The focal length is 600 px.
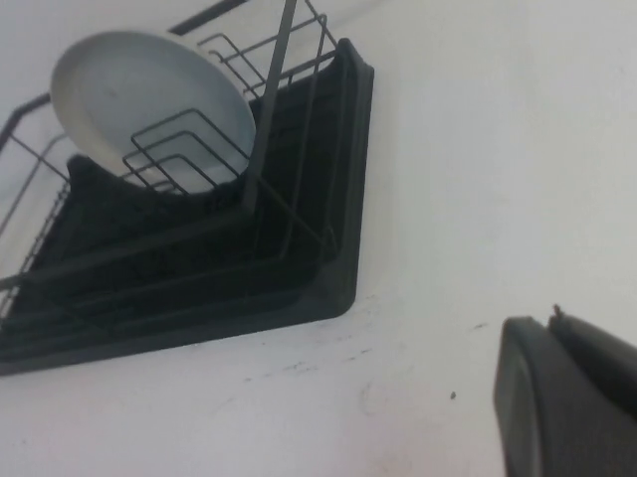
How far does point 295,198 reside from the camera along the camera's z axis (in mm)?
471

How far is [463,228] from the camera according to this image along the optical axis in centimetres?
43.8

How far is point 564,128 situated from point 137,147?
14.95 inches

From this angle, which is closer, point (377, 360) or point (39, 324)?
point (377, 360)

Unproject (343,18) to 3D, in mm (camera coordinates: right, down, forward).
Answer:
(40, -275, 731)

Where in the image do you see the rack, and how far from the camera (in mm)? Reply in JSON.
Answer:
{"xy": [328, 269], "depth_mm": 436}

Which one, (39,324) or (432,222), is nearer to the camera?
(432,222)

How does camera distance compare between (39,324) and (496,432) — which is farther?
(39,324)

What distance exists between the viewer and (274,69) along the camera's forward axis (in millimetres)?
476

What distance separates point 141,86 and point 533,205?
346 mm

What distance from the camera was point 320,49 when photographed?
0.647 m

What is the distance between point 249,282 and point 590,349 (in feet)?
1.282

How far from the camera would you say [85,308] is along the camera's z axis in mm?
587

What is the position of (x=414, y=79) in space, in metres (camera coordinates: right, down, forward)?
(0.100, -0.160, 0.581)

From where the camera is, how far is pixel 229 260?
0.524 metres

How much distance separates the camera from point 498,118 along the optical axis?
487mm

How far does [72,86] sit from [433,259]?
35.3 centimetres

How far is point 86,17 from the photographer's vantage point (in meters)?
0.806
